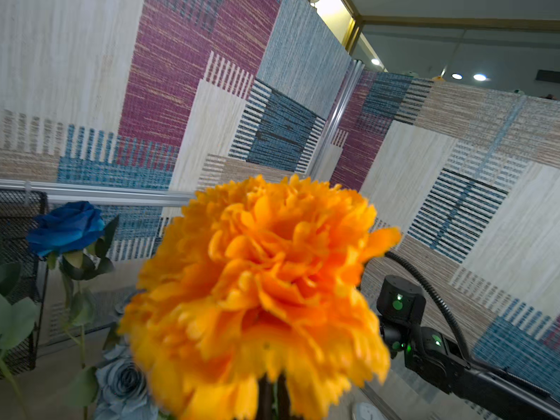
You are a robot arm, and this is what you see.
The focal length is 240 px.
What's the distance between the point at (84, 69) and the point at (476, 393)?
A) 809 millimetres
B) 5299 millimetres
C) 2832 millimetres
D) 1513 millimetres
A)
Need depth of the point at (250, 88) from the camera.
A) 338 millimetres
B) 621 millimetres
B)
I want to know how far the point at (329, 91) is from the camera.
A) 1654 millimetres
B) 834 millimetres
B)
The point at (84, 69) or the point at (309, 73), which one's closer?
A) the point at (84, 69)
B) the point at (309, 73)
A)
Is the distance from the camera to the point at (273, 388) smaller than the distance from the camera to the point at (21, 71)?
A) No
B) Yes
B)
